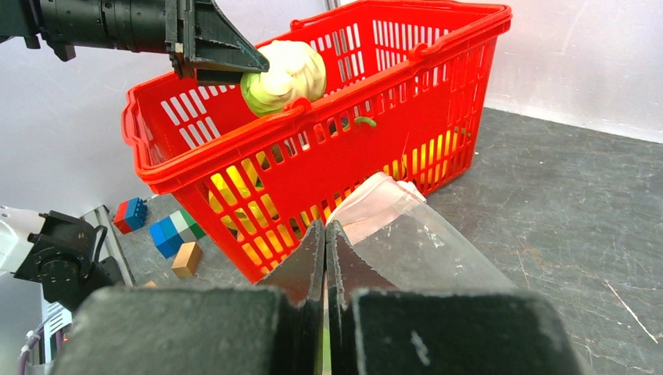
Need depth of the surface at (181, 178) from the camera. I need it in mm.
Answer: 284
How much farther into the scene does the surface at (117, 94) lie than the surface at (640, 175) (mm)?
Answer: 217
Range to the surface at (139, 105) (mm)?
Answer: 457
what is distance between the surface at (640, 175) and the surface at (446, 198)
I need it in mm.
Answer: 260
Which one is closer up, the surface at (446, 198) or the surface at (563, 233)?
Answer: surface at (563, 233)
Looking at this photo, what's the depth of the surface at (52, 345) (mm)?
Answer: 467
How far is the surface at (52, 345) to the surface at (563, 233) (mm)?
Answer: 700
